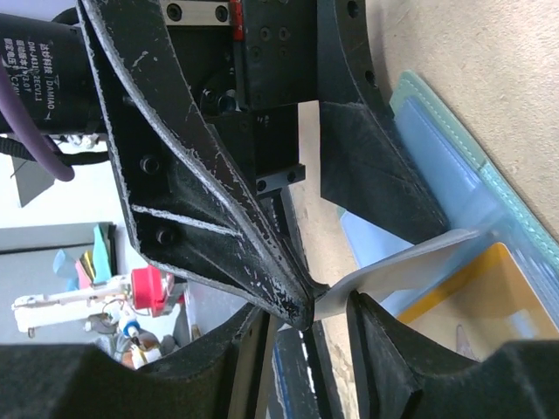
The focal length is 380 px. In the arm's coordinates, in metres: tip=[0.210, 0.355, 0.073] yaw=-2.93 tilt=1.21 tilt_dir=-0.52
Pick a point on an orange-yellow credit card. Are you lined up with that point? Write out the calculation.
Orange-yellow credit card: pixel (480, 312)
Going straight down, the gripper lands at: (417, 289)
Error right in the image ≈ 0.027 m
Error up in the image ≈ -0.005 m
Image right, in the arm's axes = (cos(yaw), sin(yaw)) = (cos(-2.93), sin(-2.93)) = (-0.978, -0.210)
Image up, in the arm's axes = (-sin(yaw), cos(yaw)) = (0.210, -0.978)
Move = error right × image right + error up × image up = 0.027 × (-0.978, -0.210) + (-0.005) × (0.210, -0.978) = (-0.027, -0.001) m
Goal = tip + move = (0.210, 0.355) + (-0.027, -0.001) = (0.183, 0.354) m
Distance to move = √((-0.027)² + (-0.001)²) = 0.027 m
Lined up (within 0.02 m)? 0.027 ≥ 0.02, so no
